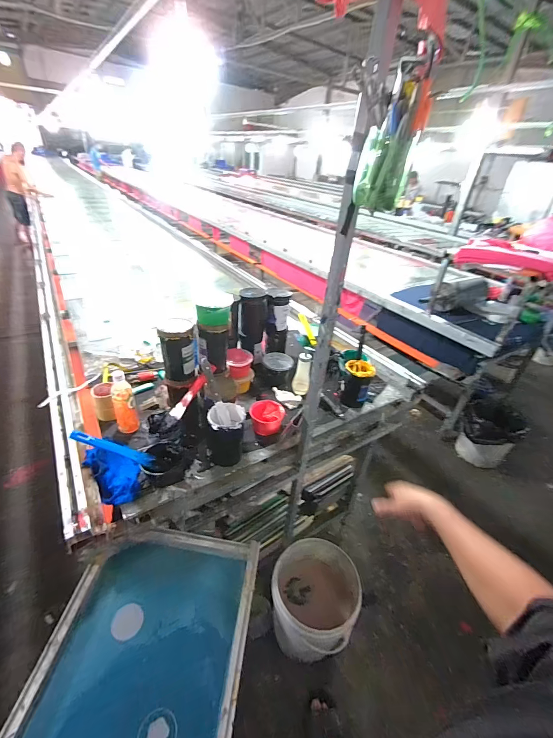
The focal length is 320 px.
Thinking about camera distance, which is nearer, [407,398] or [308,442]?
[308,442]

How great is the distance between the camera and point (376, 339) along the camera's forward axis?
2.515m

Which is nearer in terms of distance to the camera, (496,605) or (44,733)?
(496,605)

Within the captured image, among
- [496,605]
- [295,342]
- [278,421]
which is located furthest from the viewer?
[295,342]

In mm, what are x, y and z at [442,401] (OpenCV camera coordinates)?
(1121, 219, 2158)

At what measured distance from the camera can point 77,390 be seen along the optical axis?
120.3 centimetres

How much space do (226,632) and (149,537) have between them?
0.303 meters

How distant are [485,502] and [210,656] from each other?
2034mm

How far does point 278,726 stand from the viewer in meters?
1.134

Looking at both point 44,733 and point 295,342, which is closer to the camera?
point 44,733

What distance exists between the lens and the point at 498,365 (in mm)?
2320

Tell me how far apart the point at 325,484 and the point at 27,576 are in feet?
4.506

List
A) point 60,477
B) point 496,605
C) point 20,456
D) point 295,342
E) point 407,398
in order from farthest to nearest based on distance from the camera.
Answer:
point 20,456 → point 295,342 → point 407,398 → point 60,477 → point 496,605

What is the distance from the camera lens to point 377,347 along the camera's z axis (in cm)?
251.2

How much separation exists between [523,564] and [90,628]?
0.874 metres

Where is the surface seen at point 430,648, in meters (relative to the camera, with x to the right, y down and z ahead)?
(0.655, 1.187, 1.366)

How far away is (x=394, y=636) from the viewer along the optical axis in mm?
1341

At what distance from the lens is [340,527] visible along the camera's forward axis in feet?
5.535

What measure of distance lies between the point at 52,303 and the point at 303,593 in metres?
1.911

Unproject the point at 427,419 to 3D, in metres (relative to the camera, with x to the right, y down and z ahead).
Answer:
(1.077, 0.361, 2.280)

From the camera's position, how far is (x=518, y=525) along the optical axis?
1.893 meters

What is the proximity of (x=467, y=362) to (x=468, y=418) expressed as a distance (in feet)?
1.333

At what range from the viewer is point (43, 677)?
0.647 m
